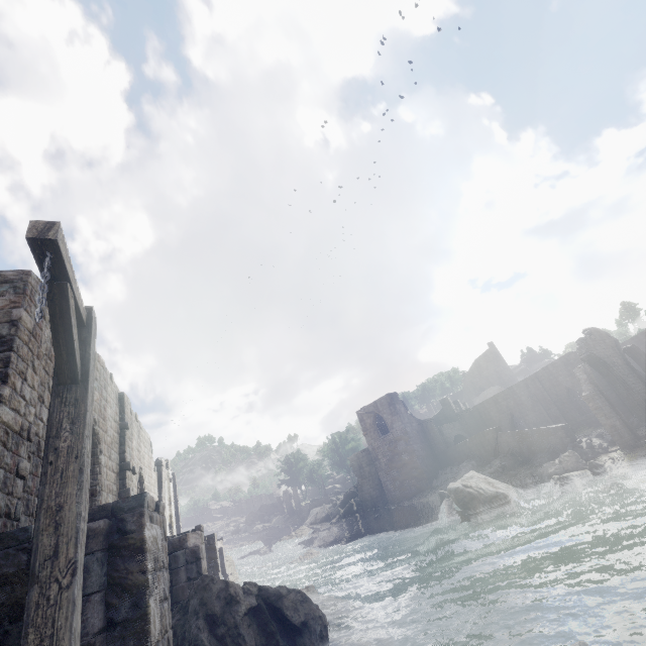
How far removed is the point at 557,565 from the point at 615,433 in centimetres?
1234

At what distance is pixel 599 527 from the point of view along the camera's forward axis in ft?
49.5

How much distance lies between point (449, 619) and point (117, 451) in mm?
13945

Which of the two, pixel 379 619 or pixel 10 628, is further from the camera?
pixel 379 619

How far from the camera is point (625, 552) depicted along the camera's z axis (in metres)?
12.3

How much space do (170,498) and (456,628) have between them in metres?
23.3

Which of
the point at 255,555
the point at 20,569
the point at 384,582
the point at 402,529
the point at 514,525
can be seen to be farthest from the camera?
the point at 255,555

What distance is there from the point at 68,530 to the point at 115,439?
13.7 metres

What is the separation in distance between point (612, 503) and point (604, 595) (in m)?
8.64

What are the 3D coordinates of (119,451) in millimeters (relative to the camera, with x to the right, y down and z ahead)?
(-8909, 5637, 14148)

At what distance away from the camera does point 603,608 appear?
29.2 feet

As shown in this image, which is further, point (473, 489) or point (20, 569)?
point (473, 489)

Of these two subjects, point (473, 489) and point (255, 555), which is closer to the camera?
point (473, 489)

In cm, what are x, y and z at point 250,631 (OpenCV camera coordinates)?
(-185, 791, 828)

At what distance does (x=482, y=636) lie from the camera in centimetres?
895

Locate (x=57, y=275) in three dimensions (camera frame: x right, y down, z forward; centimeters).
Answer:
(-228, -41, 277)

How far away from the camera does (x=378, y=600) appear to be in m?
14.7

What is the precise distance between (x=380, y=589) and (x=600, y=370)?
2241 cm

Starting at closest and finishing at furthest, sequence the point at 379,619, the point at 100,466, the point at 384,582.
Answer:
the point at 379,619
the point at 100,466
the point at 384,582

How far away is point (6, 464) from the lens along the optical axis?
5828mm

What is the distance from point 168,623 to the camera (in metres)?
6.14

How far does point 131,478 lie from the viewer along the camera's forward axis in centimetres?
1447

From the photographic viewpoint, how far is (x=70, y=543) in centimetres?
244
